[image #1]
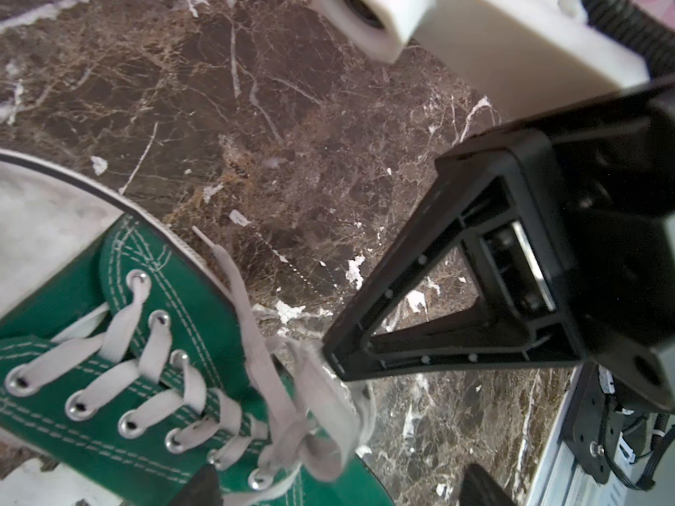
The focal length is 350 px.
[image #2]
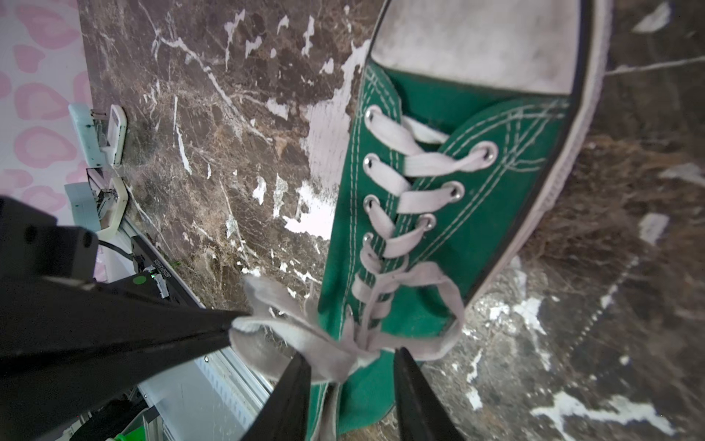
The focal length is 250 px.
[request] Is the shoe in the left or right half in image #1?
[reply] left
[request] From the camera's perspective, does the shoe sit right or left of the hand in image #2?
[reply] right
